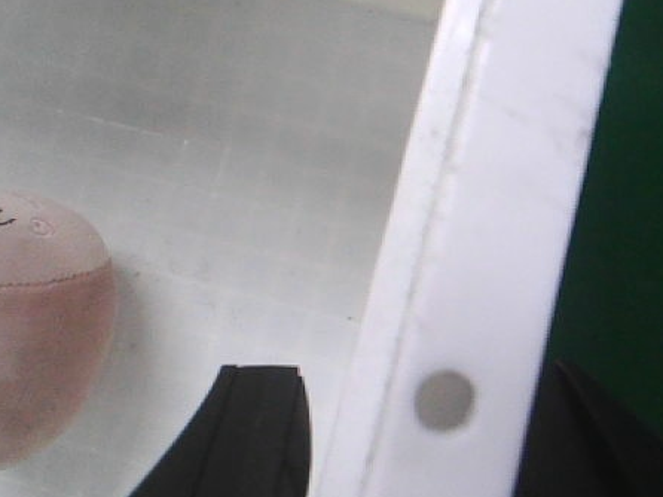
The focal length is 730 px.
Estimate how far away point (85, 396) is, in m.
0.277
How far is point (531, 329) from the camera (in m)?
0.079
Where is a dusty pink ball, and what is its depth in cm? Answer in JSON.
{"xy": [12, 334], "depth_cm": 24.4}
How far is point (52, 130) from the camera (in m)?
0.317
